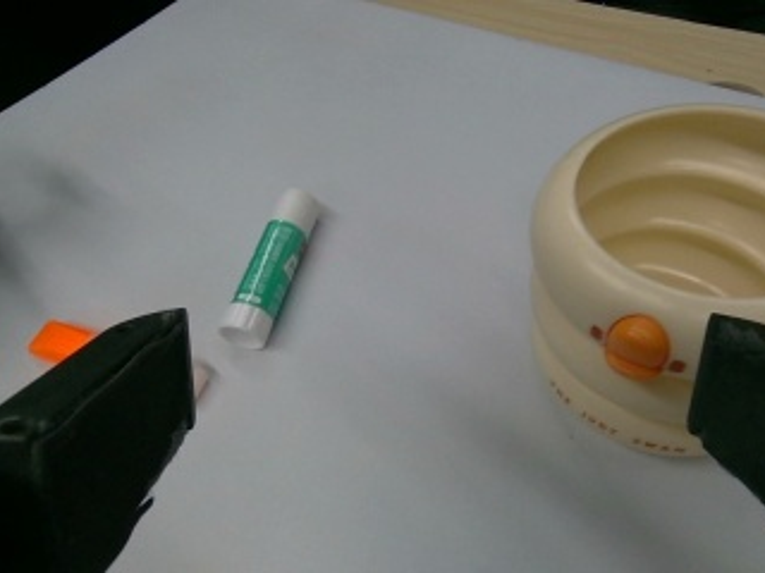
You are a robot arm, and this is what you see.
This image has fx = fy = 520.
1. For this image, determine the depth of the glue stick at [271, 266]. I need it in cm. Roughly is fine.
28 cm
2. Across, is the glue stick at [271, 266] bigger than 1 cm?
yes
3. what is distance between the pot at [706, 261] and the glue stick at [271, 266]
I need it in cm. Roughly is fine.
20 cm
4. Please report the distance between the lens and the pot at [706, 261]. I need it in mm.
200 mm
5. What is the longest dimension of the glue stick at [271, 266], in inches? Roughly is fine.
4 in
